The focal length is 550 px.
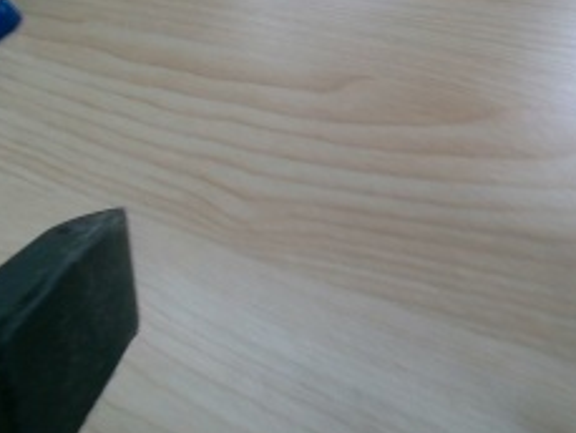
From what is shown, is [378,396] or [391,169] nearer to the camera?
[378,396]

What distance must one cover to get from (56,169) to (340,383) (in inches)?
4.78

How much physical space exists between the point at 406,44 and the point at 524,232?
9.6 cm

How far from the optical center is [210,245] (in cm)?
15.9

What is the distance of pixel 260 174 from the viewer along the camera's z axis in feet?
0.569

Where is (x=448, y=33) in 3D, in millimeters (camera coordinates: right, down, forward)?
(63, -71, 207)

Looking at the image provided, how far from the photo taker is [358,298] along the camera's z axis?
0.141 metres

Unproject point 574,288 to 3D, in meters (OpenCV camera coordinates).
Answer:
(0.073, 0.018, 0.133)

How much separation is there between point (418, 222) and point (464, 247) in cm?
1.5

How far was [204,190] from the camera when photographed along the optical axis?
0.173 m

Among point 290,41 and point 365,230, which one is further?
point 290,41

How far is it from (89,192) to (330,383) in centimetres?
10.1

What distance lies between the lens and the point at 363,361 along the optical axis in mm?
131

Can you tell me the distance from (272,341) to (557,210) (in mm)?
87

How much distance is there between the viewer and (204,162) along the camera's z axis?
7.13 inches

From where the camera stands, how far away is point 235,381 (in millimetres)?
133

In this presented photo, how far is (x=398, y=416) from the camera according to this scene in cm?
12.1

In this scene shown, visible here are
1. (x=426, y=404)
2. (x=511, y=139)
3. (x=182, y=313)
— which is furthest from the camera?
(x=511, y=139)

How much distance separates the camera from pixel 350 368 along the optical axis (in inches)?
5.12

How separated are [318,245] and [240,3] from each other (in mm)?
139

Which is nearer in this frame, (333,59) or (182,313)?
(182,313)

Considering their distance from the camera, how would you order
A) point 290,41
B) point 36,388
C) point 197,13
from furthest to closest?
point 197,13 > point 290,41 > point 36,388

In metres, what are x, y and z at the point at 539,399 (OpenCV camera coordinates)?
(0.056, 0.041, 0.118)
